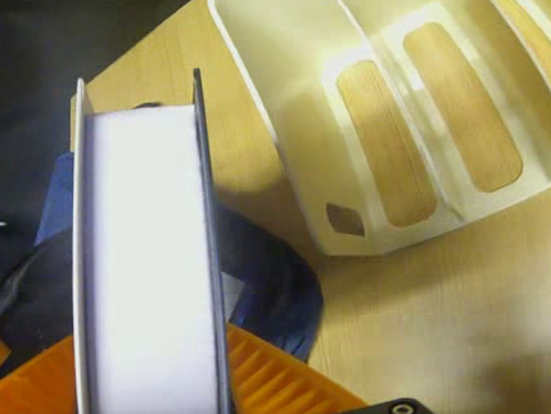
Input: Let me know the depth of pixel column 9, row 35. Give it in m.
Output: 0.444m.
Input: Let me know the depth of pixel column 218, row 160. Give it in m.
Output: 0.509m.
Input: Let me know the depth of pixel column 297, row 319. Give it in m.
Output: 0.389m.
Input: Let me know the depth of pixel column 120, row 77. Give it in m.
Output: 0.641m.
Input: Let me know the depth of pixel column 347, row 61. Give it in m.
Output: 0.405m.
Input: Let me know the depth of pixel column 266, row 247. Give it in m.
Output: 0.416m.
Input: what depth is pixel column 184, row 68 at
Give it in m.
Output: 0.560m.
